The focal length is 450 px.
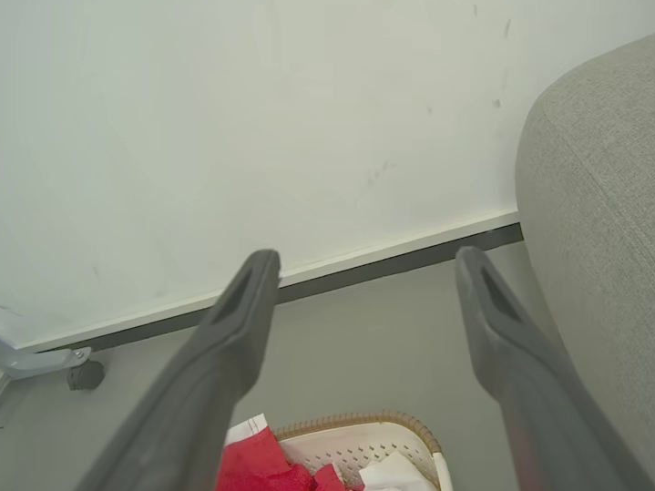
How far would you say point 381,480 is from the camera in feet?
1.53

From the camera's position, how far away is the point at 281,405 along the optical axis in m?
0.70

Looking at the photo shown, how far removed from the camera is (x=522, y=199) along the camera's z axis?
0.47 m

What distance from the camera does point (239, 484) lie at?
0.48 m

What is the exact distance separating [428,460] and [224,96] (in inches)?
20.86

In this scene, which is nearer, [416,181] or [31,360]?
[416,181]

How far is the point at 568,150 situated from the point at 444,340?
1.245ft

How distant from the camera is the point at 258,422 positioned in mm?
485

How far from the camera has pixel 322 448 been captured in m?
0.49

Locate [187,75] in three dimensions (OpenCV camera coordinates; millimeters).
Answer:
(-188, -230, 623)

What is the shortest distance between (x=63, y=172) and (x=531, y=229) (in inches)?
27.92

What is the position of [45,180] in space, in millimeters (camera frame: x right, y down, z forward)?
(-453, -104, 761)

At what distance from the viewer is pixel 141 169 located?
727 millimetres

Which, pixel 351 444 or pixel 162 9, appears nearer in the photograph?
pixel 351 444

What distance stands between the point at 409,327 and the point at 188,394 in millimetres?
650

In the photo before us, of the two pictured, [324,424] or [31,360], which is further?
[31,360]

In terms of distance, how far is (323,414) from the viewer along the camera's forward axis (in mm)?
652

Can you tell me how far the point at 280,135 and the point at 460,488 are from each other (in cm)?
52.8

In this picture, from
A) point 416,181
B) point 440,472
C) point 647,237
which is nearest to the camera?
point 647,237

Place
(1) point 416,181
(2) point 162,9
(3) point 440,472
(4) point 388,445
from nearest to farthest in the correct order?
(3) point 440,472
(4) point 388,445
(2) point 162,9
(1) point 416,181

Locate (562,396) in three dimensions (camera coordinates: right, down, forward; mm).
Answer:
(38, 24, 66)

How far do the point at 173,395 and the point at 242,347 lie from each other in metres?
0.02

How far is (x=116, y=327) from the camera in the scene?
3.124 ft
